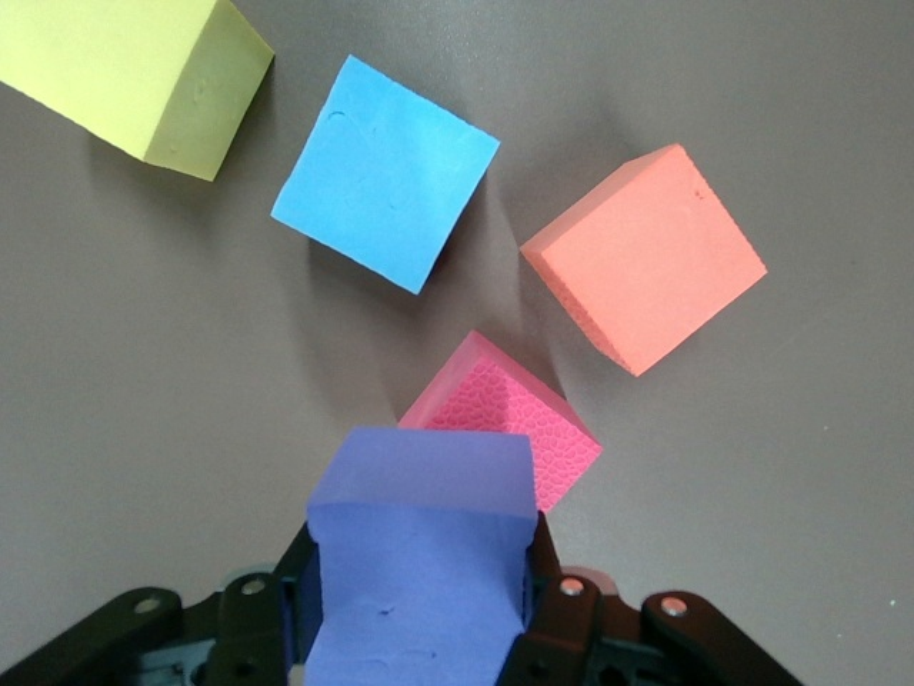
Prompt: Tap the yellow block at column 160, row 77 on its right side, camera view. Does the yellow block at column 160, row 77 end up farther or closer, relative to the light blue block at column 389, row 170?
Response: farther

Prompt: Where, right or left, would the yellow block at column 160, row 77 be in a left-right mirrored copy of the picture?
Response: right

